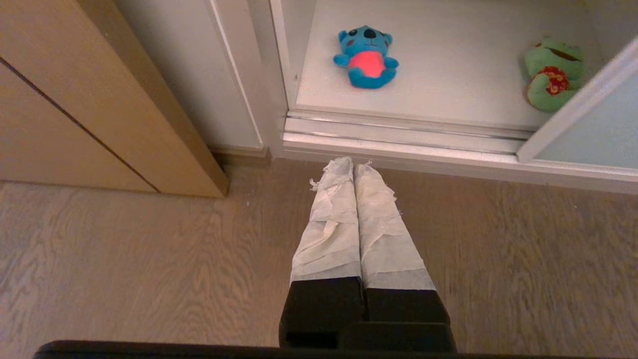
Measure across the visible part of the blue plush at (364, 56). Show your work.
Real span ≈ 15.3 cm
Opposite edges: (358, 28), (372, 88)
Apparent span = √((372 − 358)² + (88 − 28)²) = 62 px
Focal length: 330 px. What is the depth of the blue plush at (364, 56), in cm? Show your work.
Distance = focal length × real span / apparent span = 330 × 15.3 / 62 = 81.4 cm
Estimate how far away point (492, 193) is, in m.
0.779
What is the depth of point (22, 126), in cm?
53.8
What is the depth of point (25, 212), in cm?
77.8
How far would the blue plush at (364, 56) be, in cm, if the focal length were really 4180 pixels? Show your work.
Distance = focal length × real span / apparent span = 4180 × 15.3 / 62 = 1031.5 cm
